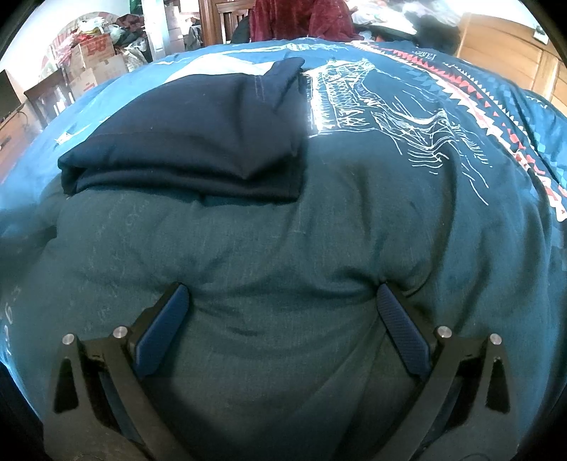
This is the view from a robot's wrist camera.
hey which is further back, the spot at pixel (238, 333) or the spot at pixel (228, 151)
the spot at pixel (228, 151)
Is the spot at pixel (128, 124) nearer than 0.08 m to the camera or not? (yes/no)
no
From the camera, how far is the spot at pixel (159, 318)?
0.073 m
